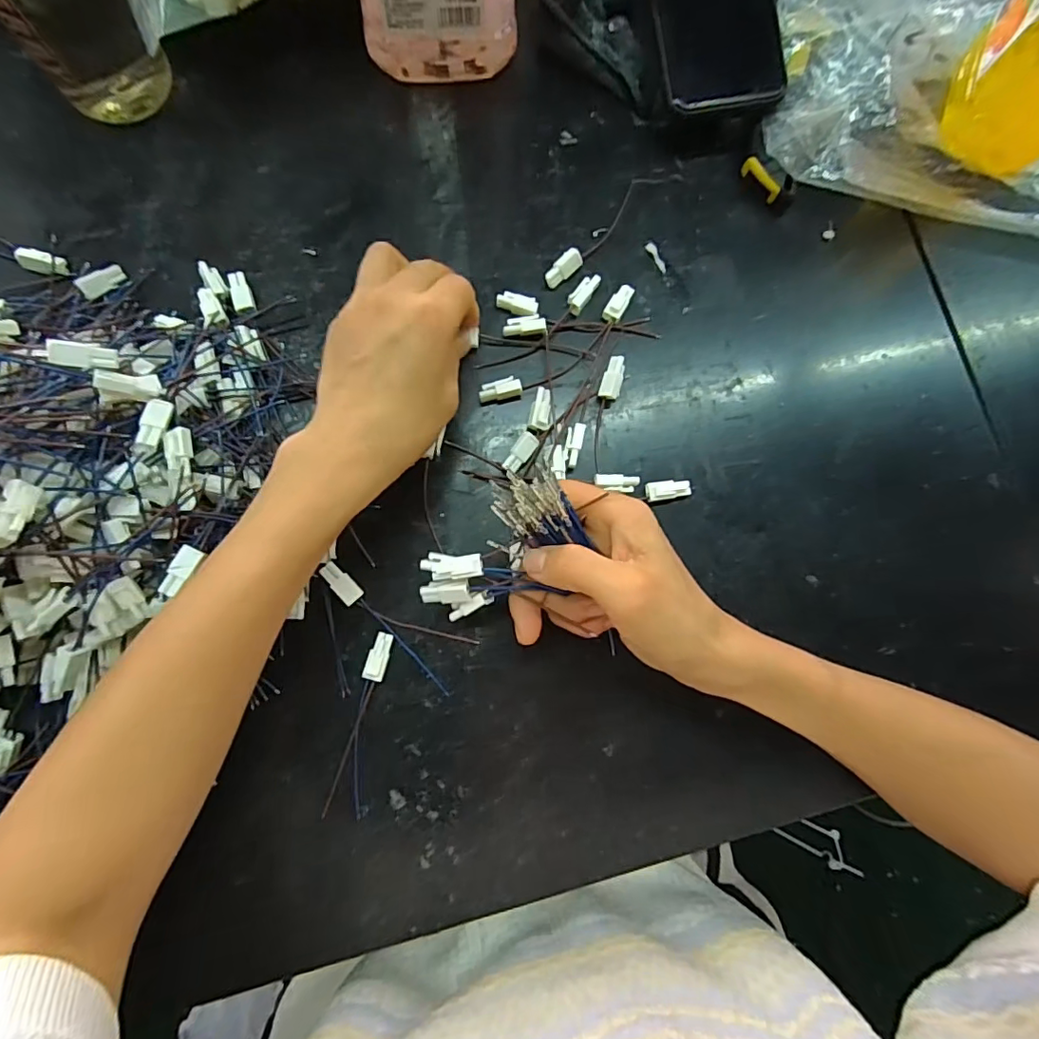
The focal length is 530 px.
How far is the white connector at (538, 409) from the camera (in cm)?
31.4
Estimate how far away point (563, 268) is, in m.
0.326
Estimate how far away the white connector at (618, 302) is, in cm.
32.9
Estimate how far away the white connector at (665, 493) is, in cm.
31.1
